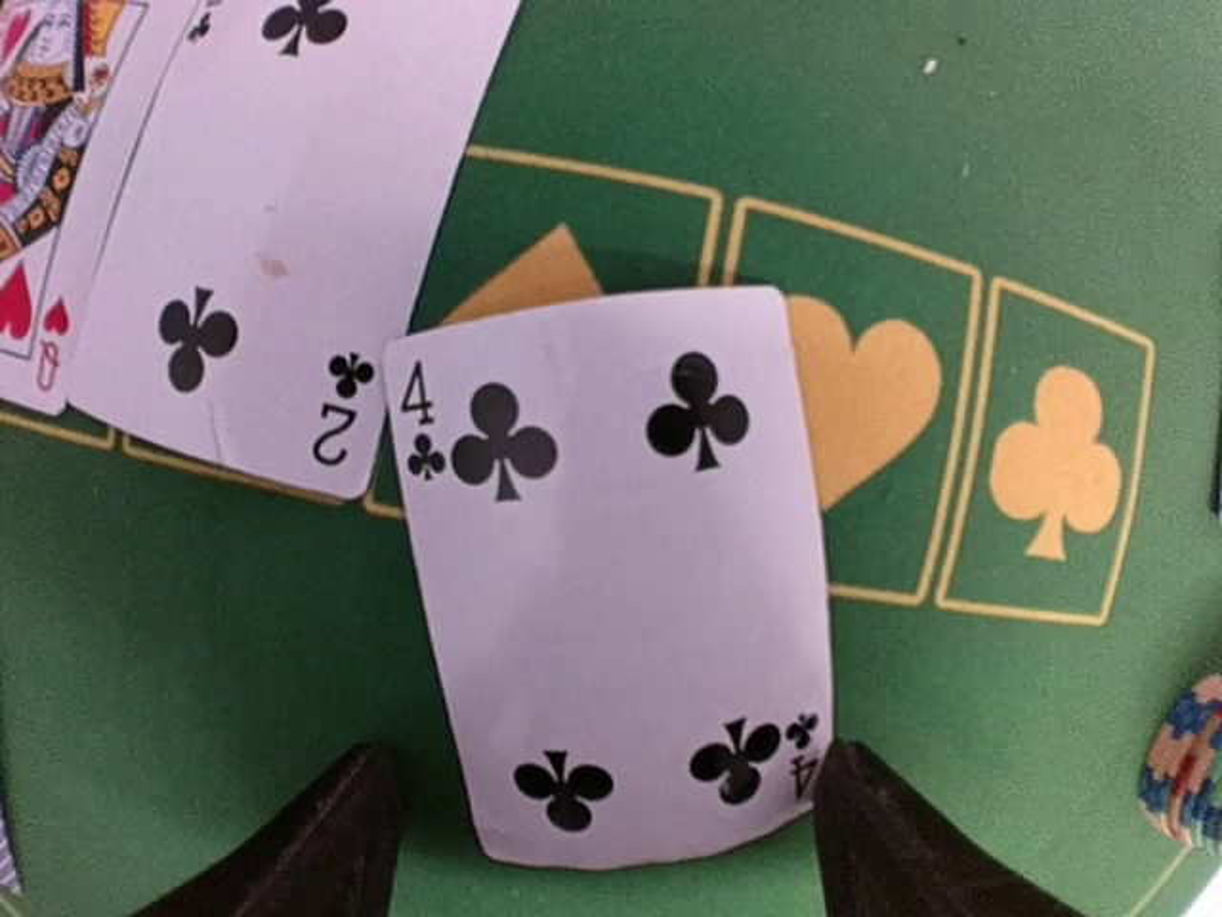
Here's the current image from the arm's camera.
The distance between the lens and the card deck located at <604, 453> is 86 millimetres.
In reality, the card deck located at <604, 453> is 58 millimetres wide.
